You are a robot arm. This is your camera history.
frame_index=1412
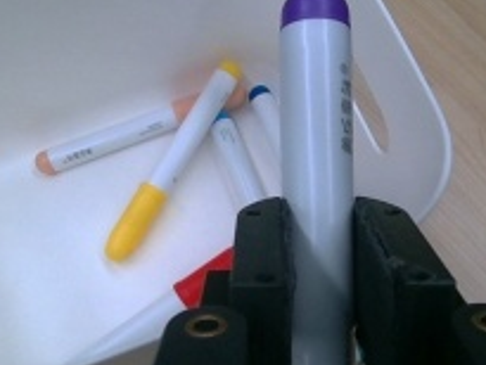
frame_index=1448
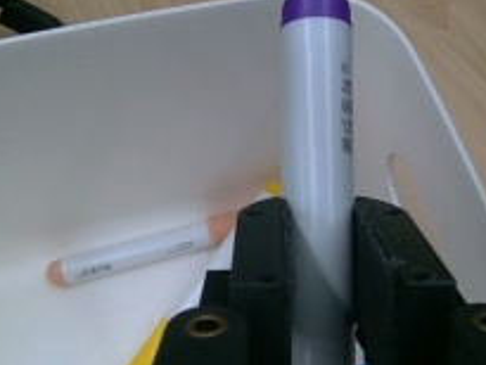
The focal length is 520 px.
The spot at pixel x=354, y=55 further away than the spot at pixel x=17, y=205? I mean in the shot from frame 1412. No
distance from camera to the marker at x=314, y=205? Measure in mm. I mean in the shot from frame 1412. About 89mm
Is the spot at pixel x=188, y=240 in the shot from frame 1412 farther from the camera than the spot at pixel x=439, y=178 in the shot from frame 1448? Yes
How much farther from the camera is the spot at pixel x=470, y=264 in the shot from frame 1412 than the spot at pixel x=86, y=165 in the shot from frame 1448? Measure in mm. 44mm
